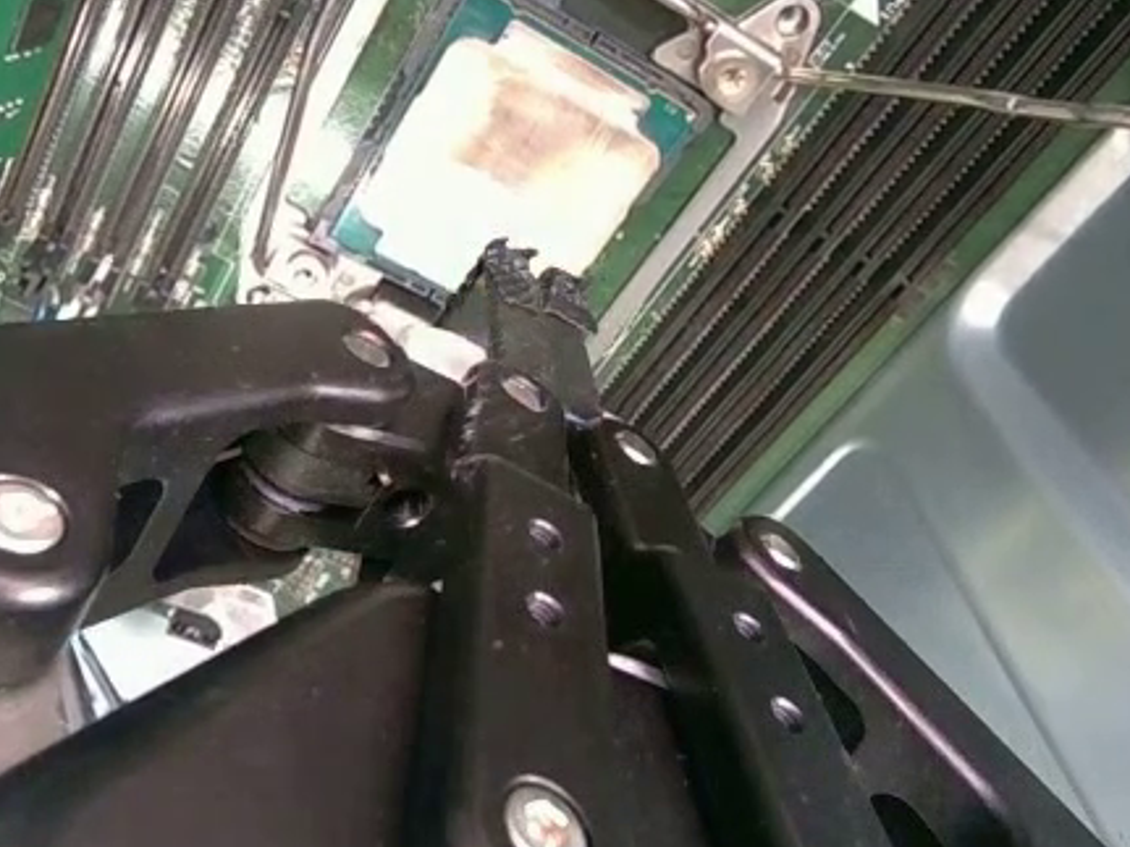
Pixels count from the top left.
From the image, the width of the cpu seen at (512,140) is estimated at 4cm.
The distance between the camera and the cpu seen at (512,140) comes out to 18cm.
